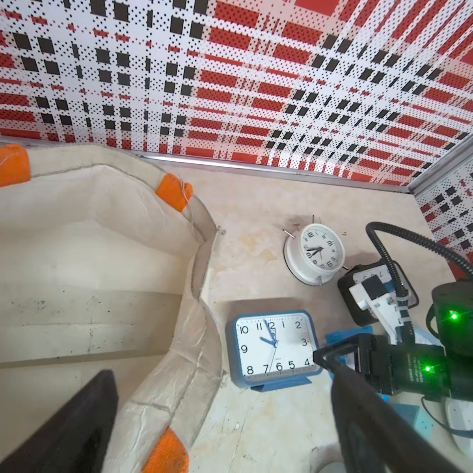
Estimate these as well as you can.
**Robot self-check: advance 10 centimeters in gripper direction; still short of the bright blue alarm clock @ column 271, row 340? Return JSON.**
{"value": true}

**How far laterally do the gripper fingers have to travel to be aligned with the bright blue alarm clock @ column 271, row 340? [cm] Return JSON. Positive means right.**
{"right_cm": 7.7}

